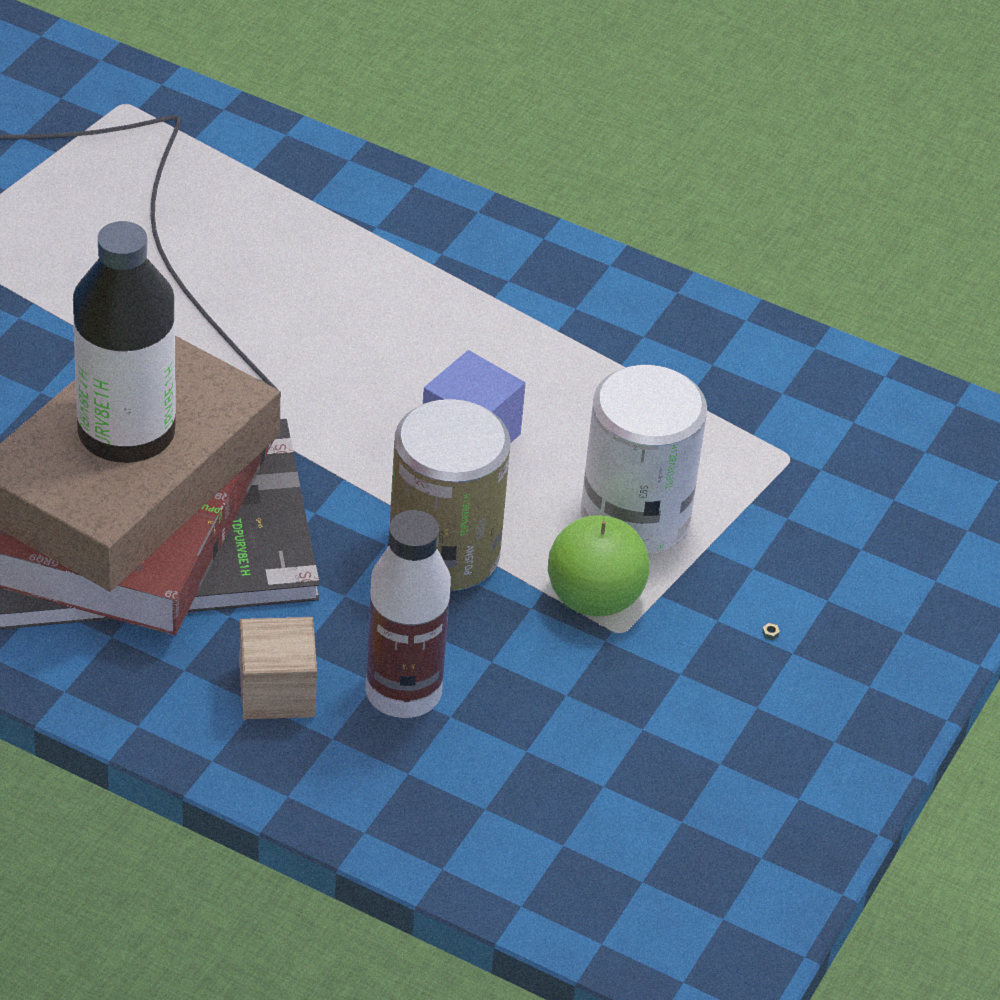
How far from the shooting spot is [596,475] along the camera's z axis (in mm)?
2212

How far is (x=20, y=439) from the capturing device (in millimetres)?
2159

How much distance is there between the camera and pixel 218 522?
2185 millimetres

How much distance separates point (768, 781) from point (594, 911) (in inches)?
6.06

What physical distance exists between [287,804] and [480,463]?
0.813 feet

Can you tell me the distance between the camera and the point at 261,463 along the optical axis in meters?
2.260

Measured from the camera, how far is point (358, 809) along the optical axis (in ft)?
6.830

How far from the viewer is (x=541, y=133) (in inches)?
146.53

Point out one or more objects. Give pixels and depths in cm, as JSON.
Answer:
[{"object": "cube", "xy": [278, 668], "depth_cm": 209.7}, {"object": "bottle", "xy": [124, 350], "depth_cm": 208.0}]

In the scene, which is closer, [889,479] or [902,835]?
[902,835]

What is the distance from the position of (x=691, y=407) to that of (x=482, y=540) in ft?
0.524

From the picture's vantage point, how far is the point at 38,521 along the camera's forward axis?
2127 millimetres

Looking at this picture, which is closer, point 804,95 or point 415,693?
point 415,693

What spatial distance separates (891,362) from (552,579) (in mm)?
353

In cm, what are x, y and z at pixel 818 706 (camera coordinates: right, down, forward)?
(20.3, 13.2, 216.4)

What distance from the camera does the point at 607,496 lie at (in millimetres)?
2214

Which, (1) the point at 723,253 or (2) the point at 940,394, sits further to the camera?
(1) the point at 723,253

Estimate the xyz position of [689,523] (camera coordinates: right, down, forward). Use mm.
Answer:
(126, 16, 2256)
